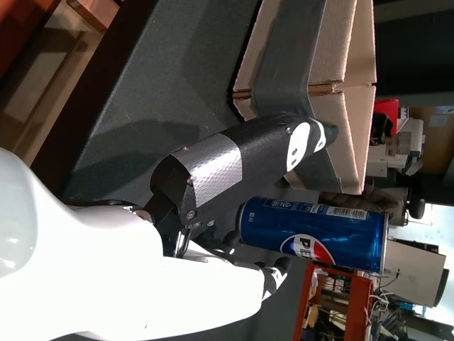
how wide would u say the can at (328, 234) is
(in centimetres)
about 4.8 cm
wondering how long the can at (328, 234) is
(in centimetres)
about 12.7 cm
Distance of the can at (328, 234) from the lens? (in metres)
about 0.231 m
